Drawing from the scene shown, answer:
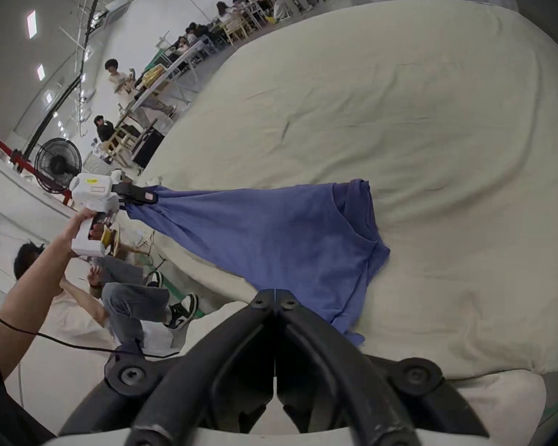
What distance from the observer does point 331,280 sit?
0.844 ft

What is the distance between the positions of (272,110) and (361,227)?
414mm

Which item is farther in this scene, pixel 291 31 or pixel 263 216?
pixel 291 31

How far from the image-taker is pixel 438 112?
0.848ft

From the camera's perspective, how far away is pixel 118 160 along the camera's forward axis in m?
3.167

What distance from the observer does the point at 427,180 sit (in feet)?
0.792

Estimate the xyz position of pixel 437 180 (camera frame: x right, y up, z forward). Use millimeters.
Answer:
(227, 54, 233)

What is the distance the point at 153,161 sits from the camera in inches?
33.66

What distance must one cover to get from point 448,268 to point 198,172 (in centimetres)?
60.7

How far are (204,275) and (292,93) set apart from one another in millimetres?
510

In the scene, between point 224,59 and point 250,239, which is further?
point 224,59

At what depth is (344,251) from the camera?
0.860 ft

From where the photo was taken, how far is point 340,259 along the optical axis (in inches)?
10.25

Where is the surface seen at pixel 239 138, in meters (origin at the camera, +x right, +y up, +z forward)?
(-0.108, 0.229, 0.521)

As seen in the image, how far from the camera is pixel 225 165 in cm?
49.6

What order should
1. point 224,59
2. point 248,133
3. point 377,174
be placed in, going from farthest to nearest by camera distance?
point 224,59 > point 248,133 > point 377,174

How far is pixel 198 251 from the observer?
37.3 centimetres

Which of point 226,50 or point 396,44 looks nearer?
point 396,44

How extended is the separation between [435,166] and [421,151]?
3.6 cm

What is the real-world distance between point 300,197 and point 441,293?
23.3 cm

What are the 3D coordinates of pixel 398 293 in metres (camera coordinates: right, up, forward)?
(0.145, -0.089, 0.216)

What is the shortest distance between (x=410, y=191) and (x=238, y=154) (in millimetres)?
396

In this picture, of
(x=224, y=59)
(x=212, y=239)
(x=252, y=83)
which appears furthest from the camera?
(x=224, y=59)
